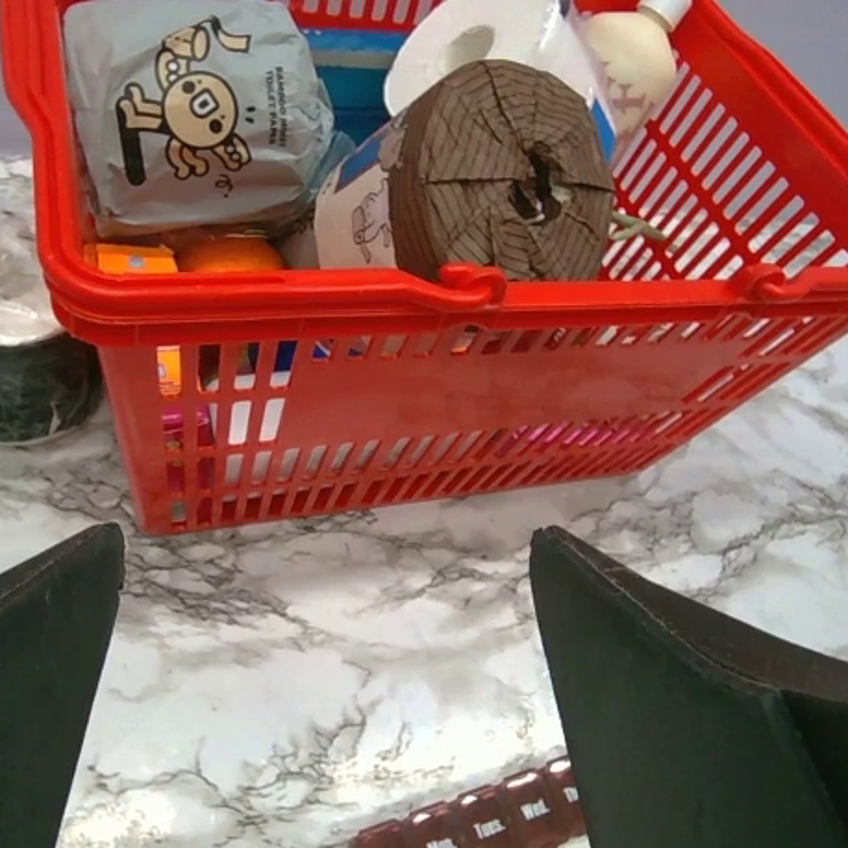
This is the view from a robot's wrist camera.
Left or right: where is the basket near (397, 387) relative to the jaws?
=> Right
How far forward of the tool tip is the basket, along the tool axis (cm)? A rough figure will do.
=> 16 centimetres
